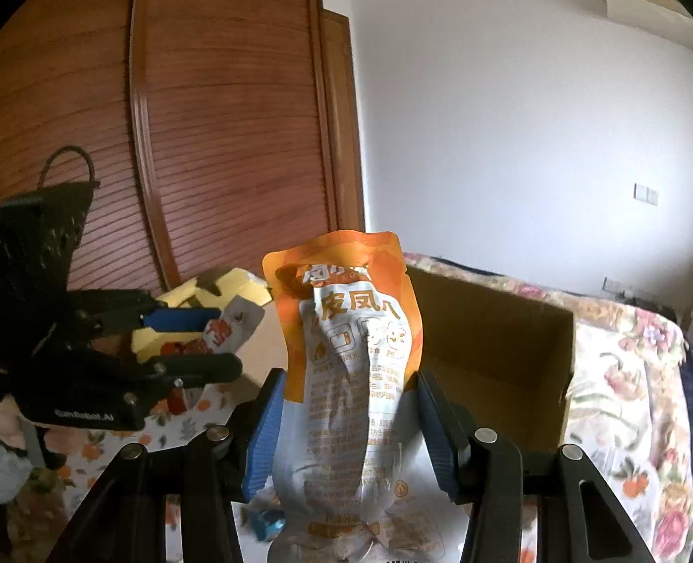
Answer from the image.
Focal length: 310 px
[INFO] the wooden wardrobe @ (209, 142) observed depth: 75.0 centimetres.
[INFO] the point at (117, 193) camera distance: 60.1 centimetres.
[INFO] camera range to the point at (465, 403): 31.6 centimetres.
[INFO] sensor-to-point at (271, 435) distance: 8.7 centimetres.
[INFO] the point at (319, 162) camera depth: 111.2 centimetres.
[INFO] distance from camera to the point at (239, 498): 5.8 centimetres.
